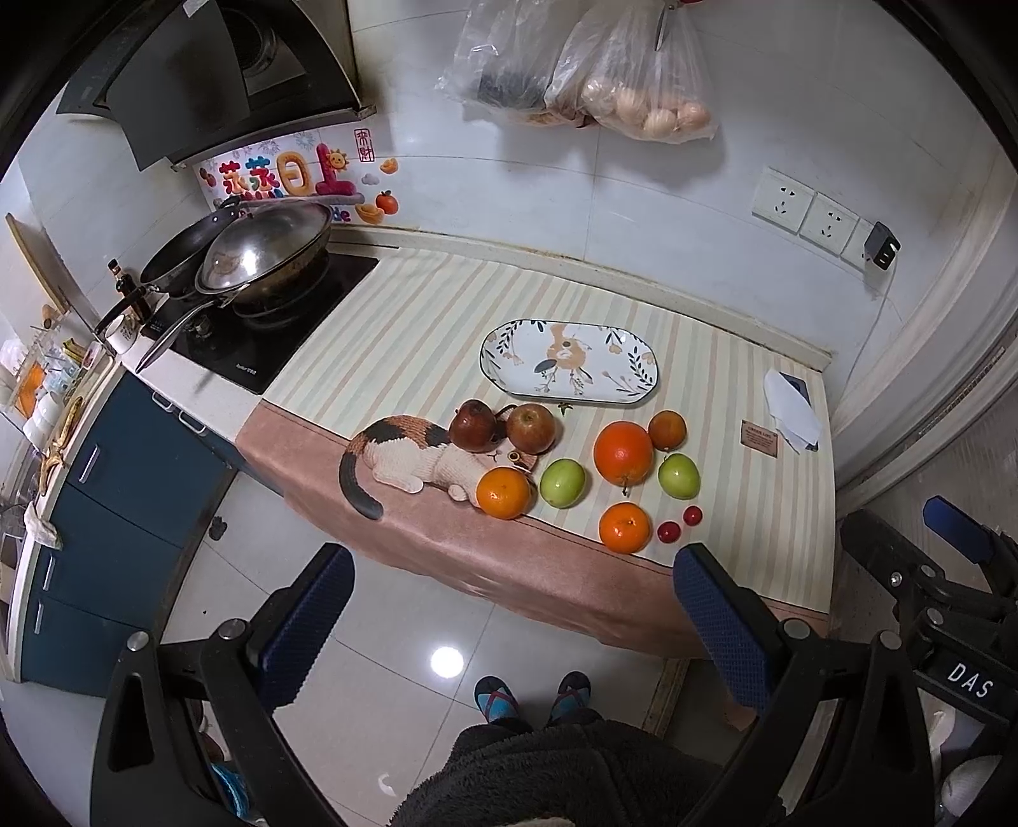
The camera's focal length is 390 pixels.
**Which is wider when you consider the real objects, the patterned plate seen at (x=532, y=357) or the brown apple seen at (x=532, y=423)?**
patterned plate

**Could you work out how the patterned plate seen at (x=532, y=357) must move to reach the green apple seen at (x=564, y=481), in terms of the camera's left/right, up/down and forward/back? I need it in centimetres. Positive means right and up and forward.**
(2.9, -17.5, -15.4)

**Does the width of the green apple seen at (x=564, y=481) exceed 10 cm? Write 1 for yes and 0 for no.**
0

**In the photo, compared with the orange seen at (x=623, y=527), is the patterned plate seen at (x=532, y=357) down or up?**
up

